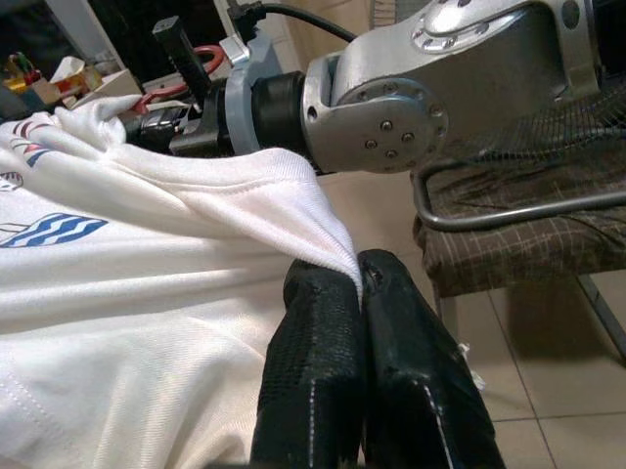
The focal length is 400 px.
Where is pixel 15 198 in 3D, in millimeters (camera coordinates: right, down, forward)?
(-134, -16, 175)

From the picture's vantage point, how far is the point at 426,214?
2.264ft

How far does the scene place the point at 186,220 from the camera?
0.121m

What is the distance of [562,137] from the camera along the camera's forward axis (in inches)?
27.53

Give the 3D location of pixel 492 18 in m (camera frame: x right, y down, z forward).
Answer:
(0.067, -0.082, 0.150)

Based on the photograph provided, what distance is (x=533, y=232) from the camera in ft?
2.109

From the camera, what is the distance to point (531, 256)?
0.639 metres

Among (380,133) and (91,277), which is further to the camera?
(380,133)

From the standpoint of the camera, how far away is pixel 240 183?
103 mm

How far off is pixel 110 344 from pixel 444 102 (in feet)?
0.509

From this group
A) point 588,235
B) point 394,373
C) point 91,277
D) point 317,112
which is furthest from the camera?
point 588,235

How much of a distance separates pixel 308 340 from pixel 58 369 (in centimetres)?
8.1

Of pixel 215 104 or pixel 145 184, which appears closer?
pixel 145 184

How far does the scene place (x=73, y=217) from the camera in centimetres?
15.1

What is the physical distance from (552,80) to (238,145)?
14.0 centimetres

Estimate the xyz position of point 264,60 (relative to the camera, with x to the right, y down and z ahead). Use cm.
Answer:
(-2.7, -9.2, 20.9)

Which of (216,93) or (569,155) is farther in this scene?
(569,155)

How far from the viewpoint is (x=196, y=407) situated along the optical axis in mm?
104

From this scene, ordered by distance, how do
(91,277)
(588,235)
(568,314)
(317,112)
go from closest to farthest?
(91,277)
(317,112)
(588,235)
(568,314)

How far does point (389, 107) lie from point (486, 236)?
21.95 inches

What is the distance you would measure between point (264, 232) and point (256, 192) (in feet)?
0.040

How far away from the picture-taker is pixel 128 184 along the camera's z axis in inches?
5.29

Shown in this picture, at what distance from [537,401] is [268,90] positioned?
890 millimetres
